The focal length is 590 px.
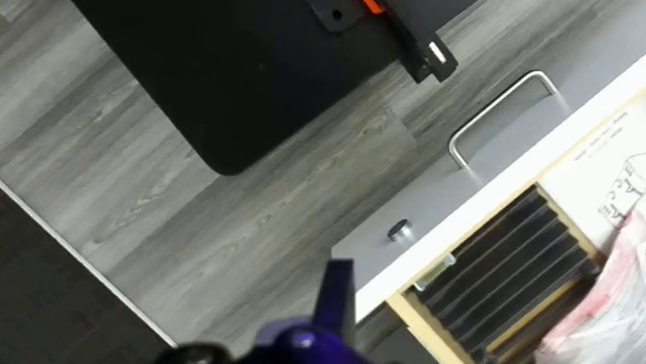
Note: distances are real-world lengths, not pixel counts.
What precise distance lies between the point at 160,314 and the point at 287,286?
0.926 ft

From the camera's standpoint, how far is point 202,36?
48.4 cm

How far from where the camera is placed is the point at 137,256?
1.316m

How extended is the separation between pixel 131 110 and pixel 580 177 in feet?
3.096

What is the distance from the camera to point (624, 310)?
1.820ft

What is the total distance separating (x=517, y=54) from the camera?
4.173 ft

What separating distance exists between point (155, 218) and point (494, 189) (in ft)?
3.209

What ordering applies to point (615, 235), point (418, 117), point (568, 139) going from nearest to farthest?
point (568, 139)
point (615, 235)
point (418, 117)

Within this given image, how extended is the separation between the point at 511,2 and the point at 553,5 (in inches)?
3.80

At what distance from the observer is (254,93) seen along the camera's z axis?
1.621 ft

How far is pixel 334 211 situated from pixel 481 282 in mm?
782

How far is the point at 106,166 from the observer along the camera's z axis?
1.274m

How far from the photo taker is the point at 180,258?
1321 millimetres

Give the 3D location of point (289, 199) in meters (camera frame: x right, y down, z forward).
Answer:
(-0.071, 0.040, 1.311)

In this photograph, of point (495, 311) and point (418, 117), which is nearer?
point (495, 311)

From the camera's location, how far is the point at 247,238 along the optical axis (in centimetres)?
132.1

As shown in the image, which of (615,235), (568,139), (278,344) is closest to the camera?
(278,344)

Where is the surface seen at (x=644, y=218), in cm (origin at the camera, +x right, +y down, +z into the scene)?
(33.6, 3.7, 57.6)

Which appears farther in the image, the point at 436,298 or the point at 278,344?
the point at 436,298

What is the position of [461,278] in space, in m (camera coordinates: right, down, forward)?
(0.133, 0.092, 0.547)

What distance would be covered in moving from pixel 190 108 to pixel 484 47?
0.932 meters

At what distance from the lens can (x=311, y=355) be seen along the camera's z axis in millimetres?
110

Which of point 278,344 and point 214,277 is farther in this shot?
point 214,277
